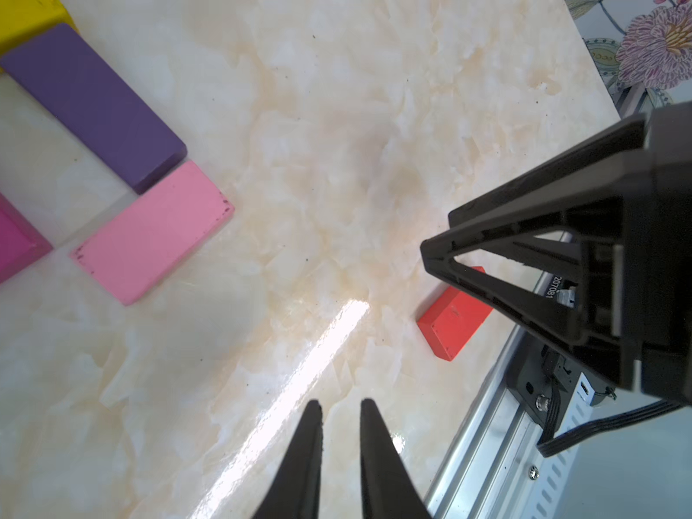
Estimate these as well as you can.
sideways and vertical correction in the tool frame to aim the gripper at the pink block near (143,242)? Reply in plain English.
In the gripper's frame, pointing the fingers straight at the pink block near (143,242) calls for a shift of 8.4 centimetres left and 3.6 centimetres up.
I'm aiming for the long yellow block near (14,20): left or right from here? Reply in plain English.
From the hand's current position, the long yellow block near (14,20) is to the left.
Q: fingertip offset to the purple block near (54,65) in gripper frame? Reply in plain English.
For the jaws to reach the purple block near (54,65), they need to travel 11.3 centimetres left, 9.8 centimetres up and 7.0 centimetres forward.
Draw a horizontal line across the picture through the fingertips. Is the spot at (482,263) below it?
No.
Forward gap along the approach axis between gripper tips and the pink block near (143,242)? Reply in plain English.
Counting only the direction the gripper points, the pink block near (143,242) is ahead of the jaw tips by 4.9 centimetres.
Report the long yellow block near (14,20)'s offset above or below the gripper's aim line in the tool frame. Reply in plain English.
The TCP, moving up or down in gripper coordinates to center on the long yellow block near (14,20), needs to go 11.2 centimetres up.
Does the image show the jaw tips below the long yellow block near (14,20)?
Yes.
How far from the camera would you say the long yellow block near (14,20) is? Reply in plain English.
The long yellow block near (14,20) has a depth from the camera of 10.9 centimetres.
